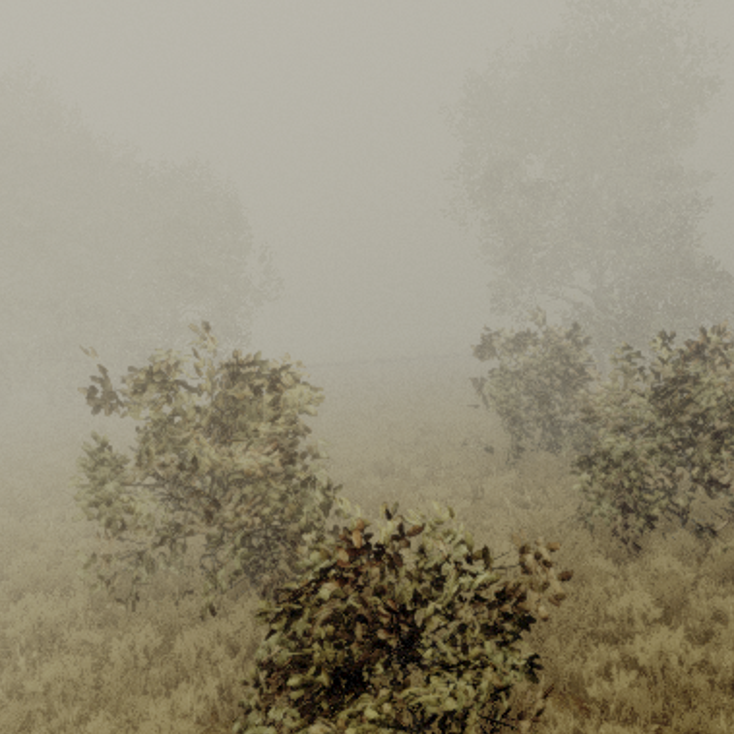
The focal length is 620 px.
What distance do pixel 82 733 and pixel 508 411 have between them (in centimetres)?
1012

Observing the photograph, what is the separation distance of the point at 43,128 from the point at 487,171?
810 inches

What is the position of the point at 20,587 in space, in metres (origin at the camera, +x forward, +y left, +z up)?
(9.60, 5.17, -3.22)

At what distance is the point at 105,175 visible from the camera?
30.2 meters

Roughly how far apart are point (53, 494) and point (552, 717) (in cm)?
1285

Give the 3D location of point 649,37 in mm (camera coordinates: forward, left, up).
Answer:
(24755, -11886, 13885)

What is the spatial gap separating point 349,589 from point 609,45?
28.8m

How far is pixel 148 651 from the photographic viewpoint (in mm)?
7741

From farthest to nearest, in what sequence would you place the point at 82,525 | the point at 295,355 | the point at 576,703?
1. the point at 295,355
2. the point at 82,525
3. the point at 576,703

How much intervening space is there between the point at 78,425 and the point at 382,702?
25.0 meters

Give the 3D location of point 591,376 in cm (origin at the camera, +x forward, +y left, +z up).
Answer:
(1374, -494, -14)

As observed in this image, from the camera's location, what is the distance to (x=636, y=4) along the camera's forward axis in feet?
83.2

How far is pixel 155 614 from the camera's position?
7596mm

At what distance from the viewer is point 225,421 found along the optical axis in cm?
811

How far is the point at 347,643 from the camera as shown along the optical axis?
4500 millimetres

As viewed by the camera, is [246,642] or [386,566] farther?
[246,642]

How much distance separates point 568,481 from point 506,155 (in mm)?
18775

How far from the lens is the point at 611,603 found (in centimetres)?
755

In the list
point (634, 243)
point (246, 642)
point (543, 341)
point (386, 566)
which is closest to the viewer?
point (386, 566)

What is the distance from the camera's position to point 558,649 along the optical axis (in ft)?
22.1

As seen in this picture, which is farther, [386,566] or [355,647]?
[386,566]

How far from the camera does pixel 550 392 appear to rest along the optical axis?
591 inches

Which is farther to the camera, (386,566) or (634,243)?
(634,243)
